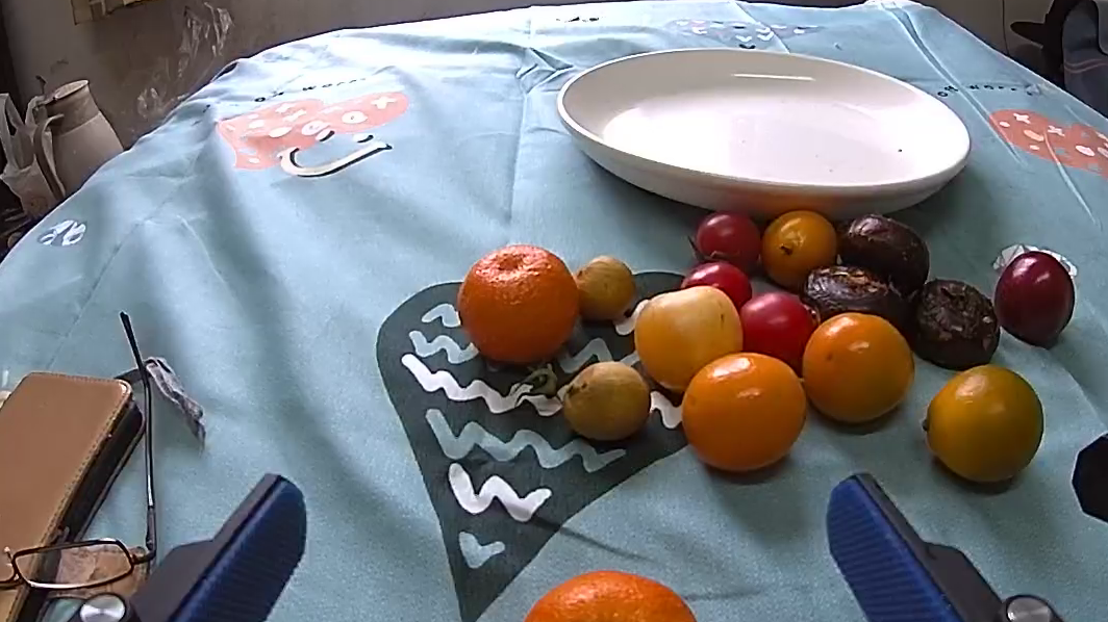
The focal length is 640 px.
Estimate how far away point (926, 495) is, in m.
0.177
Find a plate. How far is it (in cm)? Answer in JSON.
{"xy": [723, 130], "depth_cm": 39.5}
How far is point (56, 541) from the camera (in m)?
0.163
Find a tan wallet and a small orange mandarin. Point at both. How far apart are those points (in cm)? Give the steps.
Tan wallet: pixel (41, 468), depth ≈ 18.3 cm
Small orange mandarin: pixel (747, 407), depth ≈ 18.3 cm
Gap in the image plane ≈ 26.4 cm
Depth gap = 18.3 - 18.3 = 0.0 cm
Total distance = √(gap in the image plane² + depth gap²) = √(26.4² + 0.0²) = 26.4 cm
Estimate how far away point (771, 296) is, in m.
0.231
